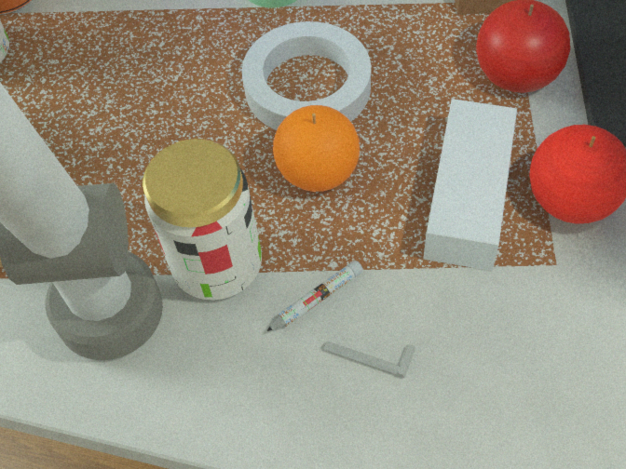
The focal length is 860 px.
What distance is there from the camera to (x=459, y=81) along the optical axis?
0.760m

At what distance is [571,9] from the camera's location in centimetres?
78.8

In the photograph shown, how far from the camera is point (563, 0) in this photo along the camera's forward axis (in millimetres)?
808

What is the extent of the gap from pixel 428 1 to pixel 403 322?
342mm

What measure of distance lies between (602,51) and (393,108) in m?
0.197

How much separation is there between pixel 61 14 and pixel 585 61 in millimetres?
491

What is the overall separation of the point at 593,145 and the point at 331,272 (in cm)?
22.0

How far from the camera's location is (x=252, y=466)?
588 millimetres

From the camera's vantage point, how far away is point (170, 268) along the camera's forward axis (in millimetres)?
640

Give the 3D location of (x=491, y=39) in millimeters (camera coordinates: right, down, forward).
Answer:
(148, -163, 707)

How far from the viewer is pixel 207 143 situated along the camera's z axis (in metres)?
0.588

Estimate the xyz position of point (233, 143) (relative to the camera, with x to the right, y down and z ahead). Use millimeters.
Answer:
(-68, -78, 736)

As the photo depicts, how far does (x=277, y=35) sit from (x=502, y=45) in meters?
0.201

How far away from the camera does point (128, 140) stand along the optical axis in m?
0.743

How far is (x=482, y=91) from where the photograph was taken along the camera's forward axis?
2.470 ft

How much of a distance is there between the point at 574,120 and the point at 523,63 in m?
0.076

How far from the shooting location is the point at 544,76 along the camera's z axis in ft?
2.322

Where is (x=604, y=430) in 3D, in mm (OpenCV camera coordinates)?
(202, 136, 587)
